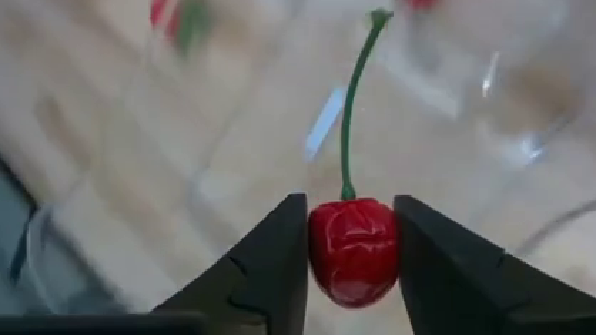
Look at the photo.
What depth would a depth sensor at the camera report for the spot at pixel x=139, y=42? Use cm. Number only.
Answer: 32.2
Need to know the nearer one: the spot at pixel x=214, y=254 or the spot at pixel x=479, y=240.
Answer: spot at pixel x=479, y=240
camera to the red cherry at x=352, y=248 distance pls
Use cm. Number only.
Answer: 9.5
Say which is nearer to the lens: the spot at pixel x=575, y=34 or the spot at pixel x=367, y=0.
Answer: spot at pixel x=575, y=34
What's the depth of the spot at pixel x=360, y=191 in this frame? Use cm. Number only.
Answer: 26.1
